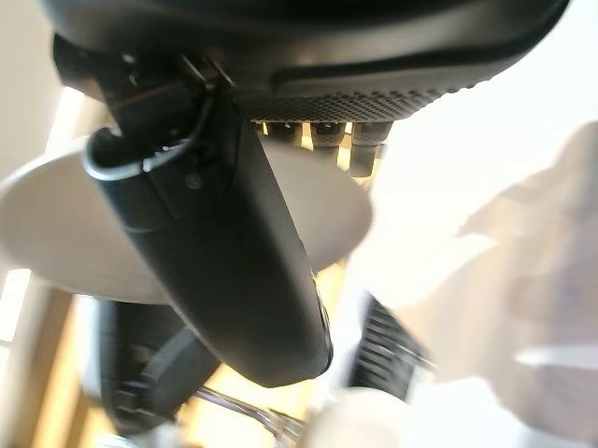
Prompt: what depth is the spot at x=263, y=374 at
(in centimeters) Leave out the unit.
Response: 9.6

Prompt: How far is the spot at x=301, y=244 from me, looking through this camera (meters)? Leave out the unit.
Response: 0.087

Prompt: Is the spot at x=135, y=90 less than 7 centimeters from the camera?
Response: Yes

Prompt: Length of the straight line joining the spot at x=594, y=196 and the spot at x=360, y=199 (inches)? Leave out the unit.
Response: 5.3

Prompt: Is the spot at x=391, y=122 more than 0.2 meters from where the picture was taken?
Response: No

